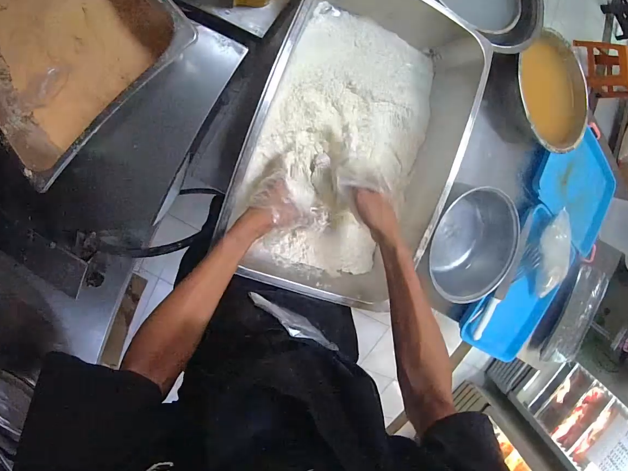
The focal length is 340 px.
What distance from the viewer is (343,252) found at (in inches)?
24.70

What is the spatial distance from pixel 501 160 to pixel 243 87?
617 mm

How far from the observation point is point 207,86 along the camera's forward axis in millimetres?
511

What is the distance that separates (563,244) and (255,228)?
0.792 m

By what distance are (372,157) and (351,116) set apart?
0.277 feet

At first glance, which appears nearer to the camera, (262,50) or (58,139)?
(58,139)

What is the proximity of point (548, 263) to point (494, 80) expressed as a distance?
0.485 metres

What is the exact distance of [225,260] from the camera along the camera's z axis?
1.376 ft

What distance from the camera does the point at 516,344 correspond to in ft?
2.914

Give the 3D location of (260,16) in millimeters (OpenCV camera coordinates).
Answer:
(-82, -381, 485)

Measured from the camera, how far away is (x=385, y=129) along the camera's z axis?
1.975 ft

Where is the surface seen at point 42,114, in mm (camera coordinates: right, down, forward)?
(-455, -216, 403)

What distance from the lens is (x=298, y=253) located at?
0.586 meters

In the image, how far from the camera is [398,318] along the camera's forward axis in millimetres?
448

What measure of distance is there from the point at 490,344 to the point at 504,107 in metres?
0.628

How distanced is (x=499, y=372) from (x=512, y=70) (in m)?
2.076

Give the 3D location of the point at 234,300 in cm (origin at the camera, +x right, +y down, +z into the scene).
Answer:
(-10.9, 8.9, 44.6)

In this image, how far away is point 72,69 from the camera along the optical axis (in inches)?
15.88

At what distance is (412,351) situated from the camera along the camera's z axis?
0.421 m
